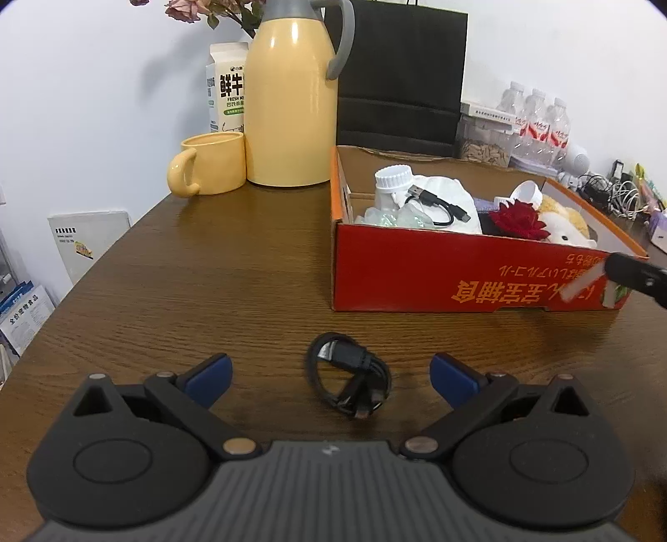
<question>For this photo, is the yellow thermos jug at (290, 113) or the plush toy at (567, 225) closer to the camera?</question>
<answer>plush toy</answer>
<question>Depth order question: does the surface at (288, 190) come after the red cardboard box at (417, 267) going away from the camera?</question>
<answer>Yep</answer>
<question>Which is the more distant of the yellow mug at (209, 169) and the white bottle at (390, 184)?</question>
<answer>yellow mug</answer>
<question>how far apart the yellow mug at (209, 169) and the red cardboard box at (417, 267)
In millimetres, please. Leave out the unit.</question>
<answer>328</answer>
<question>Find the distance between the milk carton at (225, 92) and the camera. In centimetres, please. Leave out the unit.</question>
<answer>42.0</answer>
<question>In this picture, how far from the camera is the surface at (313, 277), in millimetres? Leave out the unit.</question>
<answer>263</answer>
